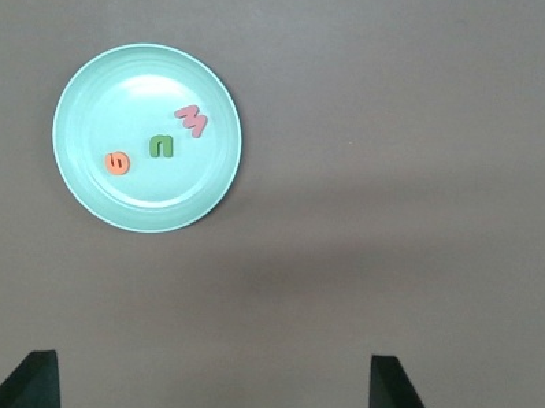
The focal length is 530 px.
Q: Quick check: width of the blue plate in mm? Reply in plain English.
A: The width across the blue plate works out to 197 mm.
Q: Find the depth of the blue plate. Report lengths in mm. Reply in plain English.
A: Measured from the camera, the blue plate is 571 mm away.
